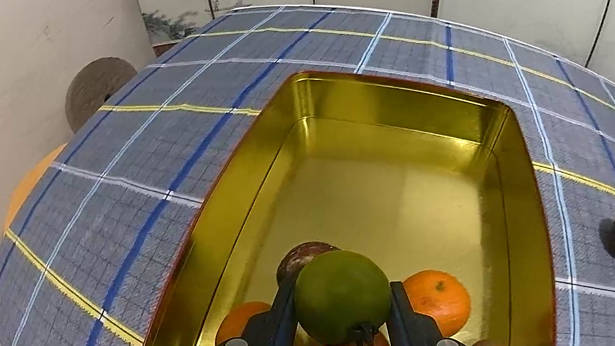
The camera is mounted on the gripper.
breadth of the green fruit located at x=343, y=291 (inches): 1.3
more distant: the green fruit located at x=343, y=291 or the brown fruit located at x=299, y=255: brown fruit
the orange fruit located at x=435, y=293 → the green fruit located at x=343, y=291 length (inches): 2.3
